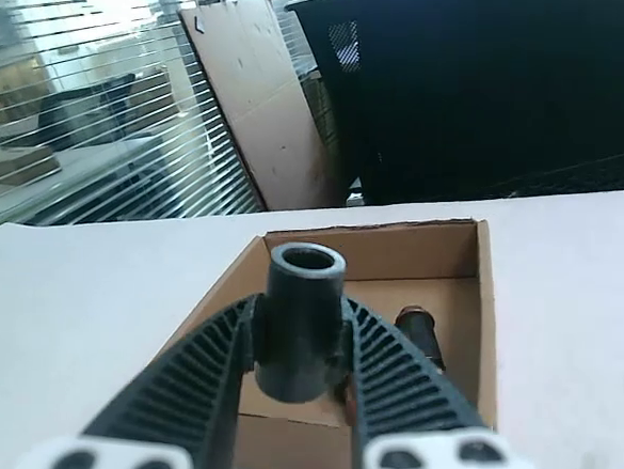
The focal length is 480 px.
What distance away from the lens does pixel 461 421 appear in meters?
0.085

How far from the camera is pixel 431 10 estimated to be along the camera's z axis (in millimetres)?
539

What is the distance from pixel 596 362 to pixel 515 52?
42.2cm

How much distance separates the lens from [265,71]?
132.2cm

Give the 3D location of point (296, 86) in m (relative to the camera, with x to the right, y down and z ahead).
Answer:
(-0.050, -0.460, 1.487)

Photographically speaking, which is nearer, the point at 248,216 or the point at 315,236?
the point at 315,236

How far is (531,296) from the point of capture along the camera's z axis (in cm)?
28.6

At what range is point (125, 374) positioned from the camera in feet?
1.042

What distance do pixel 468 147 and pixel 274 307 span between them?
56.4 cm

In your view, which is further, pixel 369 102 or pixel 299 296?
pixel 369 102

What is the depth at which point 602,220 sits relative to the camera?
34.2 centimetres

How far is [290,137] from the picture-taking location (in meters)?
1.400

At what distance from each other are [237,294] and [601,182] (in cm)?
51.1

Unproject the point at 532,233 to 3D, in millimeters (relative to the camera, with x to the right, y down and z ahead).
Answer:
(160, -1, 349)

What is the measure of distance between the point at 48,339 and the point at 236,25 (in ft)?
3.446

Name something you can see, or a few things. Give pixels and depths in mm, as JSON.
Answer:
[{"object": "black tube sleeve", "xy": [303, 348], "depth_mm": 121}]

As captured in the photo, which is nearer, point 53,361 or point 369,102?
point 53,361

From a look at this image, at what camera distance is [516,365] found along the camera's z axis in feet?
0.793
